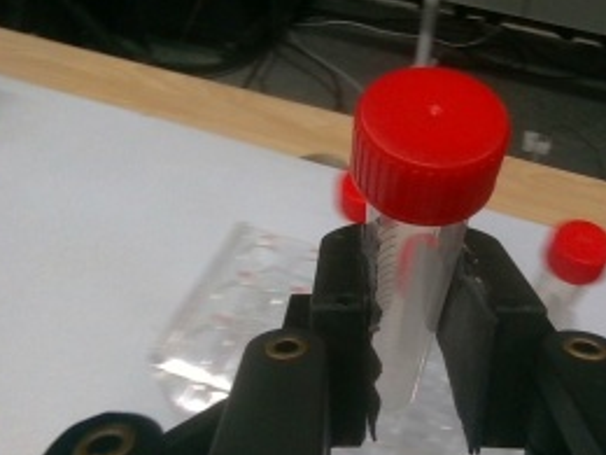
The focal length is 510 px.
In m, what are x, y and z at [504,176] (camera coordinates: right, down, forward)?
(0.166, -0.042, 0.404)

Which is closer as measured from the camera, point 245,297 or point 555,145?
point 245,297

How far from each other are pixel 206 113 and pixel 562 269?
38.0cm

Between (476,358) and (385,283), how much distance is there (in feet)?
0.059

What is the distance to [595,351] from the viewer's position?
0.065m

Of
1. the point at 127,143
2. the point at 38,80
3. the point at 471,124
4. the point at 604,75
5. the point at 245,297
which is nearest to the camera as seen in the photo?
the point at 471,124

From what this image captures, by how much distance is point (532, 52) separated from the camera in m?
1.813

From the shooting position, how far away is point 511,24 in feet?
6.250

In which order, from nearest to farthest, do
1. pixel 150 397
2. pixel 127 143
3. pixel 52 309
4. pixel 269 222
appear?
pixel 150 397 → pixel 52 309 → pixel 269 222 → pixel 127 143

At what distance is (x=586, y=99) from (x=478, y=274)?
1.812 meters

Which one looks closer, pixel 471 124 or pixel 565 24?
pixel 471 124

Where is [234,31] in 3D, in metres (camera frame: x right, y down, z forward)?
(-0.210, -0.612, 1.632)

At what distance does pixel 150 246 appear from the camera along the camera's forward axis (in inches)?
13.12

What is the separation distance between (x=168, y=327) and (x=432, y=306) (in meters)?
0.145

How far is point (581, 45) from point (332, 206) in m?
1.942

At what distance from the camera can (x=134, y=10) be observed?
148.8 cm

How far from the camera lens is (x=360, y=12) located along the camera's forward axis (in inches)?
80.28

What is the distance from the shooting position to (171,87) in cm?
50.7

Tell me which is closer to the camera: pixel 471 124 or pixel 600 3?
pixel 471 124

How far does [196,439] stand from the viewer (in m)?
0.065

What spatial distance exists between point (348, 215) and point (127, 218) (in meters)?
0.218

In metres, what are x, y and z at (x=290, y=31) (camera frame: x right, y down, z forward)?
(-0.041, -0.721, 1.902)

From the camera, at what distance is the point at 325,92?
5.364ft
